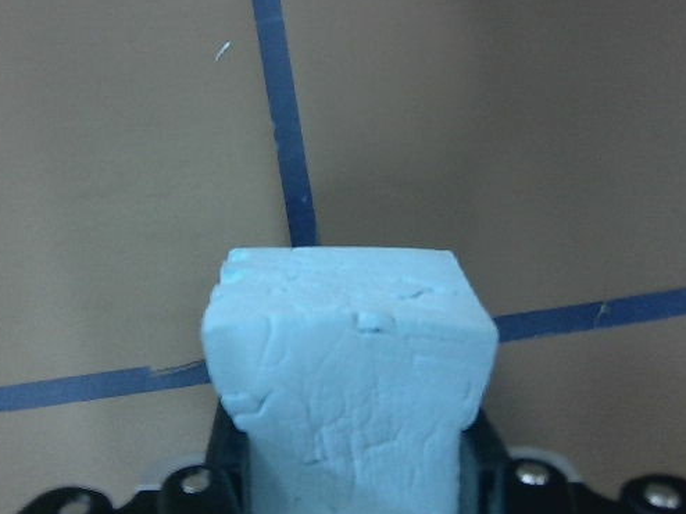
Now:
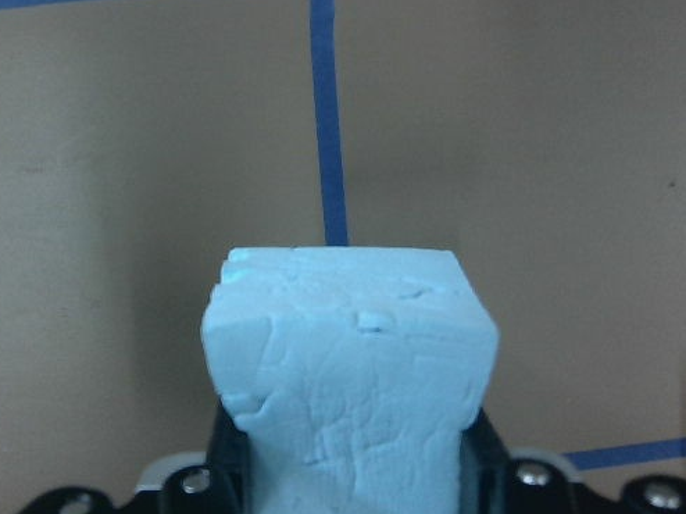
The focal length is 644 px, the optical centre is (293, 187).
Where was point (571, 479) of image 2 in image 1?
on the gripper
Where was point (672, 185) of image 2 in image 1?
out of view
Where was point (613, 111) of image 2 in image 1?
out of view
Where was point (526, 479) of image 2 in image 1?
on the gripper
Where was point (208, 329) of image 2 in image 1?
moved
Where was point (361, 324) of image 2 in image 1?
moved
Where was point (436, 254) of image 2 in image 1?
moved
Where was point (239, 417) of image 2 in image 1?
moved
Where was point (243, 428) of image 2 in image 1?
moved
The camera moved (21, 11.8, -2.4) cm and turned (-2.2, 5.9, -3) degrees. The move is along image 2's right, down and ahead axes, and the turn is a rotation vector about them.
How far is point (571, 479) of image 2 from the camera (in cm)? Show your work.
Same point in image 1: it moves with the camera, so can't triangulate
Depth: about 10.8 cm
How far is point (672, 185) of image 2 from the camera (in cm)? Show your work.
Same point in image 1: out of view, so can't triangulate
Depth: about 29.0 cm
